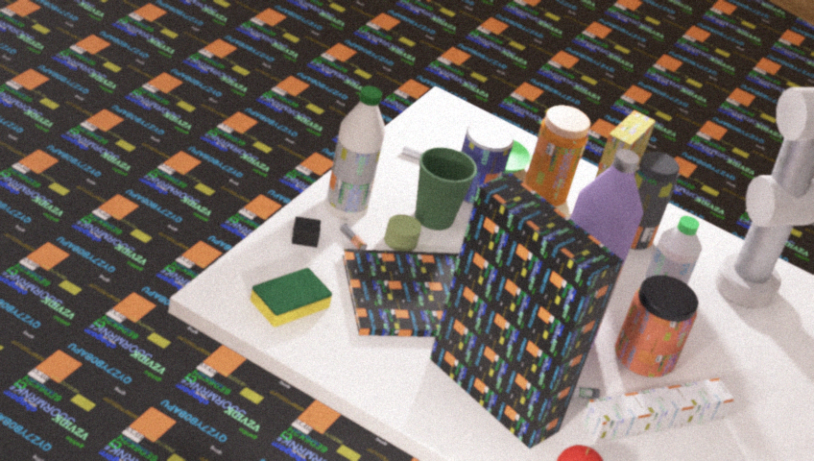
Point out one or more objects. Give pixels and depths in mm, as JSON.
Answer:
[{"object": "can", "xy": [487, 153], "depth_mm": 2200}, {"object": "bottle", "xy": [677, 251], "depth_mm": 2118}]

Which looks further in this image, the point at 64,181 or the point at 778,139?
the point at 778,139

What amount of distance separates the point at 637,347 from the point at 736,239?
0.407 meters

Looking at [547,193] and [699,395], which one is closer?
[699,395]

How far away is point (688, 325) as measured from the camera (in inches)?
78.09

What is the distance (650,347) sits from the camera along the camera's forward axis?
1999 mm

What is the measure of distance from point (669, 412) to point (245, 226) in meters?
1.525

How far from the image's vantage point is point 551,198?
228.0 centimetres

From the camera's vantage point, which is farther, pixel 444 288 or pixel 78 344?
pixel 78 344

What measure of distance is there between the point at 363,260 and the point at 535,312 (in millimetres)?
370

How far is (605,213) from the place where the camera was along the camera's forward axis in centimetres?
189.5

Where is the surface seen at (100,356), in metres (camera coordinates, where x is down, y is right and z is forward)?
(0.244, -0.594, 2.878)

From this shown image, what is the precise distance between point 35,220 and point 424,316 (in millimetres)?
1391

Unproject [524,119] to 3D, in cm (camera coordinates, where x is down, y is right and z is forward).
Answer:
(-28.5, 30.2, 382.3)

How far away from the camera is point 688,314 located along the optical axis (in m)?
1.972

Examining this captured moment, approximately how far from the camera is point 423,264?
83.11 inches

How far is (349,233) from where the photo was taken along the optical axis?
213.2 centimetres

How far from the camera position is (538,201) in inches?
70.75
